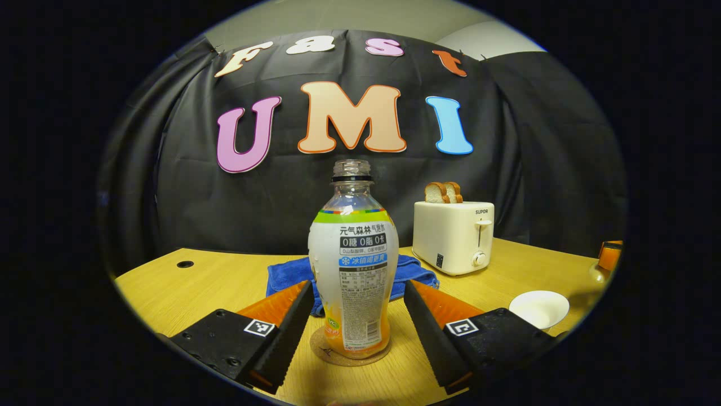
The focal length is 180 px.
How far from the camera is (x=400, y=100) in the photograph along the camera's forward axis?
652 millimetres

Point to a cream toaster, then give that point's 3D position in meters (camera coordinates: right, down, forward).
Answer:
(454, 237), at (0.190, 0.073, 0.325)

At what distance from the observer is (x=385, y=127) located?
64.8cm

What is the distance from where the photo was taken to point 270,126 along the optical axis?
22.76 inches

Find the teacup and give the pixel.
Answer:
(539, 307)

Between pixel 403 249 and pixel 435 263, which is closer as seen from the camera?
pixel 435 263

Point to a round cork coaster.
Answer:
(320, 346)

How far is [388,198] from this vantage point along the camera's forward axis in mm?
677

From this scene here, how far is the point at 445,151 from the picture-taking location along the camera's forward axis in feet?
2.224

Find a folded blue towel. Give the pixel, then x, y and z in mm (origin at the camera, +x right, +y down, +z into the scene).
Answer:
(293, 273), at (-132, 152, 315)

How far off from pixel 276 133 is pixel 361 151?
0.344m

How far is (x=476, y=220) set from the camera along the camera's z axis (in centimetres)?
30.8

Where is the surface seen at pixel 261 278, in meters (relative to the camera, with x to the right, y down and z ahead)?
(-0.228, 0.190, 0.342)

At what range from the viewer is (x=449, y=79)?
661 millimetres

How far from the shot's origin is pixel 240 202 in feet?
1.970

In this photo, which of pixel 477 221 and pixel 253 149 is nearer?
pixel 477 221

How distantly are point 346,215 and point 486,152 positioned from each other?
88.5cm

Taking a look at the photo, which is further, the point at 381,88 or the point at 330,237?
the point at 381,88

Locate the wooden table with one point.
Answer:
(186, 293)

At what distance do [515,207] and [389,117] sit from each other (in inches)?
32.70

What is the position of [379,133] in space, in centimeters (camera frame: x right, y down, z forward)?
(7.7, -31.9, 64.7)

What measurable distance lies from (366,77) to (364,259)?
866 mm
